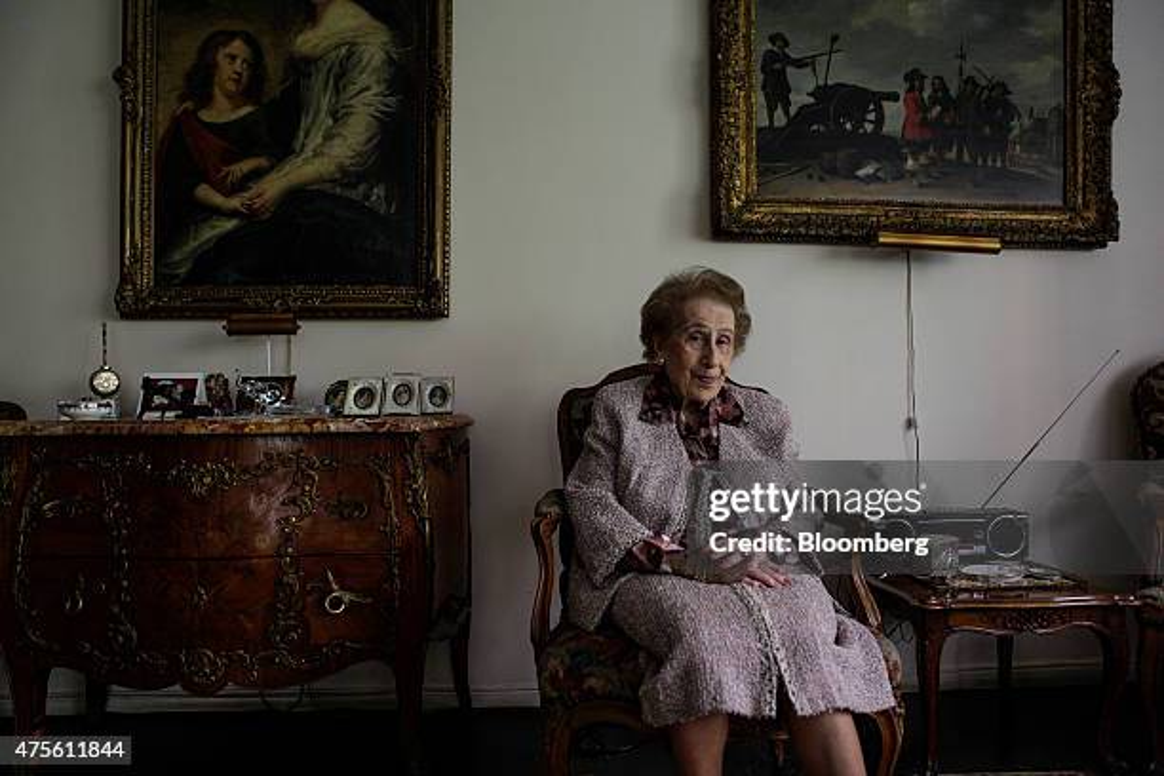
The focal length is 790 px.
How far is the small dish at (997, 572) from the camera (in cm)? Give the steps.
Opposite edges: (959, 571), (1026, 571)
Actual span ≈ 18.0 cm
Span in pixels = 1026 - 959 = 67 px
Distance from the camera = focal length * actual span / span in pixels = 790 * 18.0 / 67 = 212.2 cm
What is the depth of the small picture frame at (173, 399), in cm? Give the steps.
Opposite edges: (139, 396), (207, 396)
Actual span ≈ 19.8 cm
Span in pixels = 207 - 139 = 68 px
Distance from the camera = focal length * actual span / span in pixels = 790 * 19.8 / 68 = 230.0 cm
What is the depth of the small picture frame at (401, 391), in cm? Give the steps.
Opposite edges: (401, 373), (401, 415)
Actual span ≈ 12.7 cm
Span in pixels = 415 - 373 = 42 px
Distance from the camera = focal length * actual span / span in pixels = 790 * 12.7 / 42 = 238.9 cm
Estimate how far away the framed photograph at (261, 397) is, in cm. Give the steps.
Opposite edges: (235, 395), (294, 394)
Actual span ≈ 16.8 cm
Span in pixels = sqrt((294 - 235)^2 + (395 - 394)^2) = 59 px
Distance from the camera = focal length * actual span / span in pixels = 790 * 16.8 / 59 = 224.9 cm
